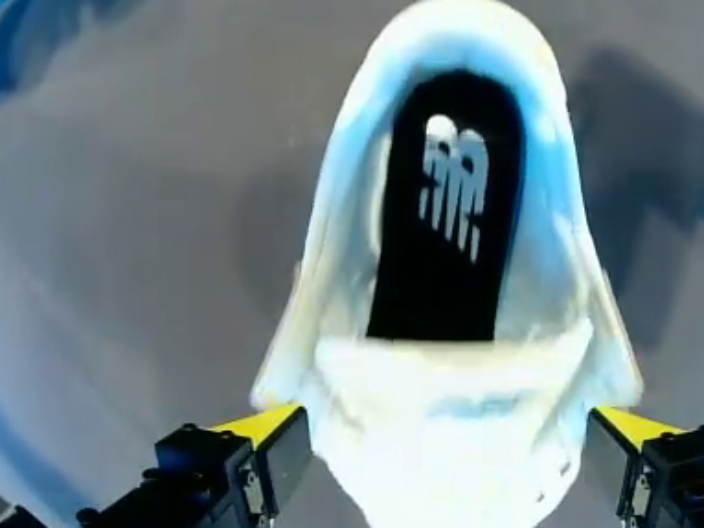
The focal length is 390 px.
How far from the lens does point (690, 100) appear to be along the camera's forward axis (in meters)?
0.165

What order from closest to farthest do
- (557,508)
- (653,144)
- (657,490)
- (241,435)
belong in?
(657,490)
(241,435)
(653,144)
(557,508)

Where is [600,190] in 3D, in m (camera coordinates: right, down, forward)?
(0.139, -0.044, 0.185)

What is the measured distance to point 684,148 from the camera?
0.563 feet

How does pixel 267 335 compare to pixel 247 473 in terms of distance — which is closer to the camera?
pixel 247 473

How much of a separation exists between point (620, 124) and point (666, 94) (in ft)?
0.158

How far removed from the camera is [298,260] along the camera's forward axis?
0.211 m

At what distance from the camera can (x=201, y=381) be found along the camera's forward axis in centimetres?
23.0

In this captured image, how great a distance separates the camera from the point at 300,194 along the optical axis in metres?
0.206

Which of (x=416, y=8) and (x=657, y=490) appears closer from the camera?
(x=657, y=490)

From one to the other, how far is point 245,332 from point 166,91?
0.156 m

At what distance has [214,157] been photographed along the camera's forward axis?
0.209 metres

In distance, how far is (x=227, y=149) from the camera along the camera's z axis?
0.207 meters

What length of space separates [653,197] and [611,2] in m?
0.134

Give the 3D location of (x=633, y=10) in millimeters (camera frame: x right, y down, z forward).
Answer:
(170, -173, 163)

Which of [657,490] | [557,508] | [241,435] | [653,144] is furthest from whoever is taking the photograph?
[557,508]

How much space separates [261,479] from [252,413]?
0.522ft

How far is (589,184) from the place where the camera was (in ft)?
0.608

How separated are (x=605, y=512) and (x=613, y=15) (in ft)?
1.220

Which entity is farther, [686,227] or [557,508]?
[557,508]

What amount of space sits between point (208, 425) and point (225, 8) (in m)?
0.264

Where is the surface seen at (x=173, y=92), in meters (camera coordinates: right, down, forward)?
(-0.117, -0.103, 0.207)

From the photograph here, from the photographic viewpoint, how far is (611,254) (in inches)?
7.44
